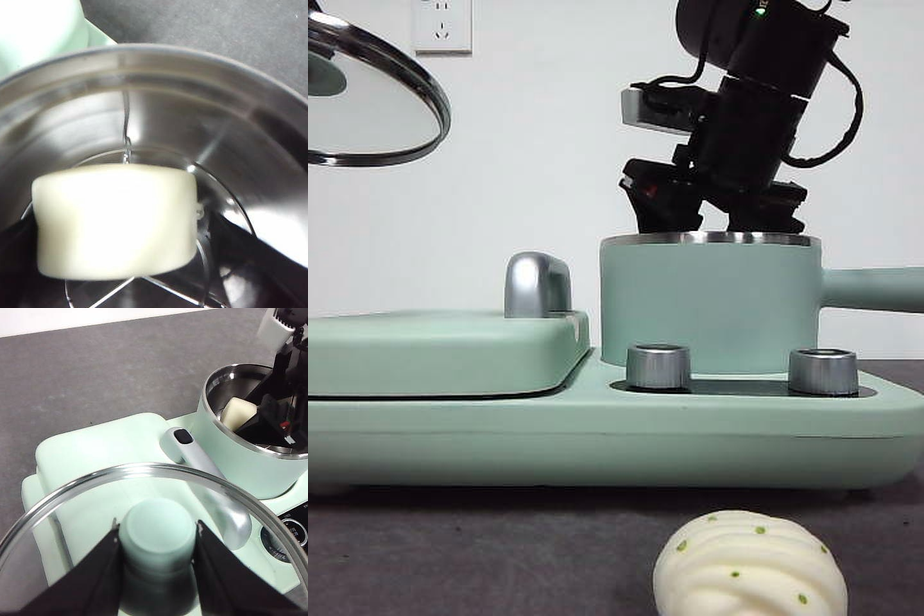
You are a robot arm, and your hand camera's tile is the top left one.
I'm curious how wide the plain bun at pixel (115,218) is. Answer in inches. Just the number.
1.3
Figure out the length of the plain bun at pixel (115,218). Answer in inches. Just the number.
2.2
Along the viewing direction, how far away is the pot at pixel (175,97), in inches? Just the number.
4.1
